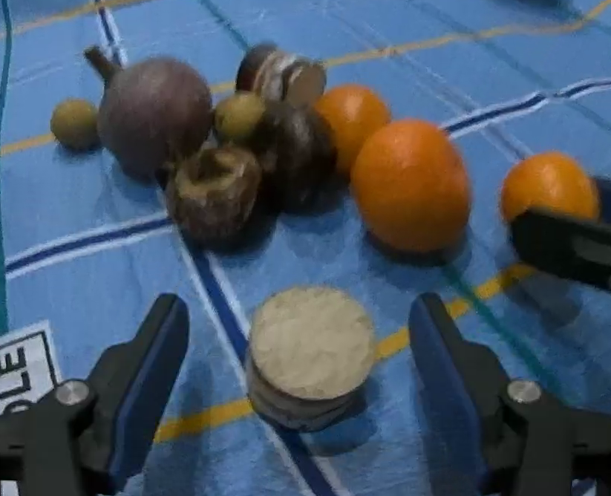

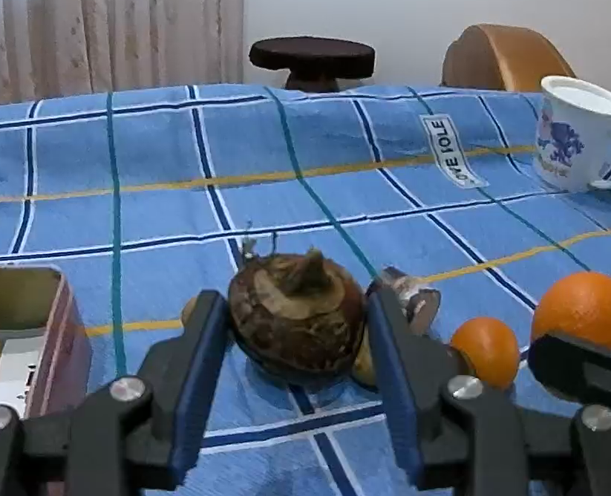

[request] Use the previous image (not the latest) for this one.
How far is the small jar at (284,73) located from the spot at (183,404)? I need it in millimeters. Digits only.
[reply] 138
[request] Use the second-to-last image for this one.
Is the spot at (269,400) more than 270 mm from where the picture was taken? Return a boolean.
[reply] false
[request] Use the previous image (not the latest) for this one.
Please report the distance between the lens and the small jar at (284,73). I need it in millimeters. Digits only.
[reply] 185
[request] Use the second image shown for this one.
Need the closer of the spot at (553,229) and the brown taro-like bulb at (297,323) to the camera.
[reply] brown taro-like bulb at (297,323)
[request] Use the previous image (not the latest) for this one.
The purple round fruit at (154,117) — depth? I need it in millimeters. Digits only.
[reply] 158
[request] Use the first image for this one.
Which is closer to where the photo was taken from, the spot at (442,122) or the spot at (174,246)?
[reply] spot at (174,246)
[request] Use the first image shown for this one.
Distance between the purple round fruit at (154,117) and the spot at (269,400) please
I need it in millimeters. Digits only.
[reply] 109
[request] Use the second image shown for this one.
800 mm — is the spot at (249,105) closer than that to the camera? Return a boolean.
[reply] true
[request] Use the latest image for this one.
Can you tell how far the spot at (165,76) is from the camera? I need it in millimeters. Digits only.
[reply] 1794
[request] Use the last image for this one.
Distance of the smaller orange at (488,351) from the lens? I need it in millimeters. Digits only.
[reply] 193
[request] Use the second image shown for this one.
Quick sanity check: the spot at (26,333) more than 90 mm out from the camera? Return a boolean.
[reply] true
